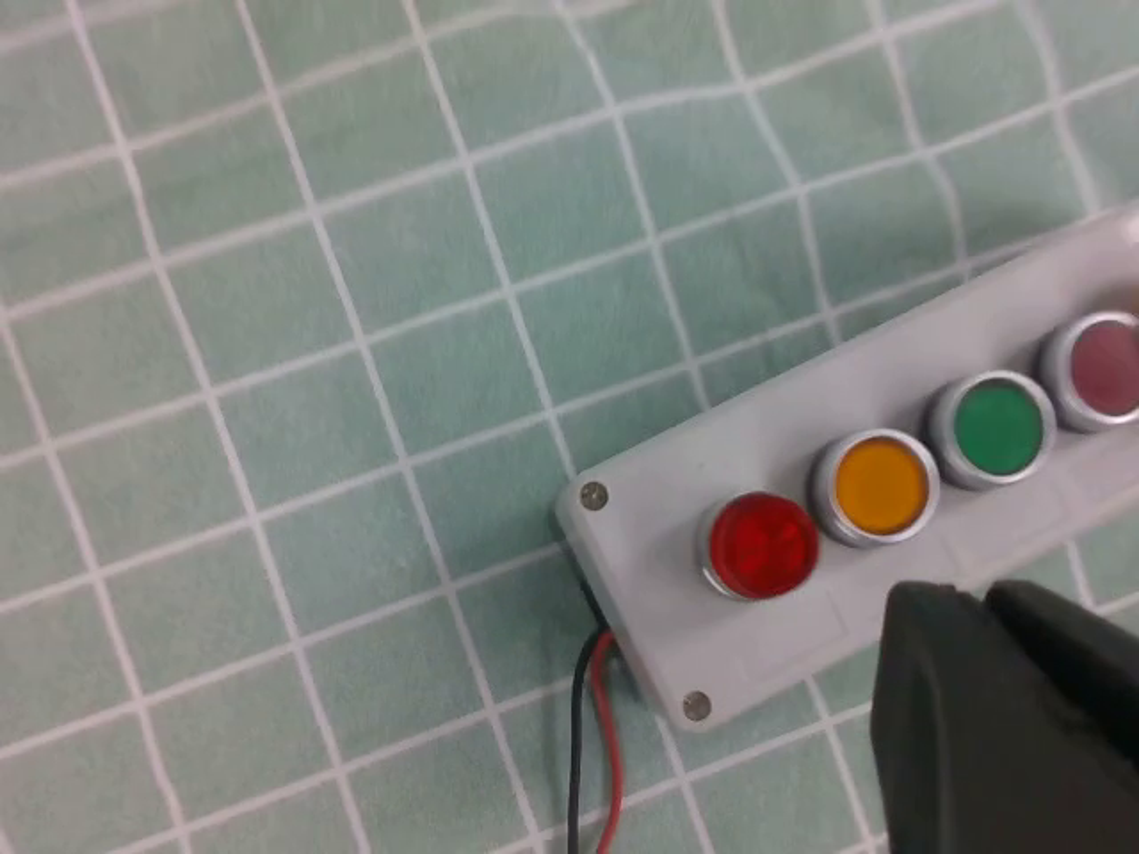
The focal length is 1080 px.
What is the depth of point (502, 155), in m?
0.33
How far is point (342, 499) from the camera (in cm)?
32.5
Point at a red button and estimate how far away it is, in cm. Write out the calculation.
Pixel: (760, 538)
Endpoints: (709, 546), (817, 546)
Apparent size = 817 - 709 = 108 px
True size ≈ 2.6 cm
Distance = focal length × true size / apparent size = 1080 × 2.6 / 108 = 26.0 cm
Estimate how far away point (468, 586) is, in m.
0.33
